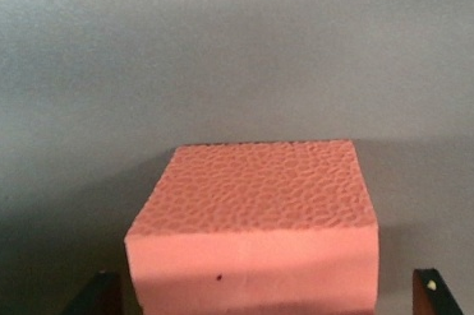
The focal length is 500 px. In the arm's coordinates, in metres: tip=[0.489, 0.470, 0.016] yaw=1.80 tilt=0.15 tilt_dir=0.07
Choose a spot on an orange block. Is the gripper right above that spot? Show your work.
Orange block: pixel (254, 287)
Spot straight below the gripper: (269, 277)
Gap right in the picture ≈ 0.000 m
Gap up in the picture ≈ 0.027 m, ignoring height (the point only appears below the landing spot because of the viewpoint)
Picture right, in the arm's axes = (cos(yaw), sin(yaw)) = (cos(1.80), sin(1.80)) = (-0.227, 0.974)
Picture up, in the arm's axes = (-sin(yaw), cos(yaw)) = (-0.974, -0.227)
Move = gap right × picture right + gap up × picture up = 0.000 × (-0.227, 0.974) + 0.027 × (-0.974, -0.227) = (-0.026, -0.006) m
New position = tip + move = (0.489, 0.470) + (-0.026, -0.006) = (0.463, 0.464) m
Length of the move = √((-0.026)² + (-0.006)²) = 0.027 m
Lined up (within 0.02 m)? 0.027 ≥ 0.02, so no
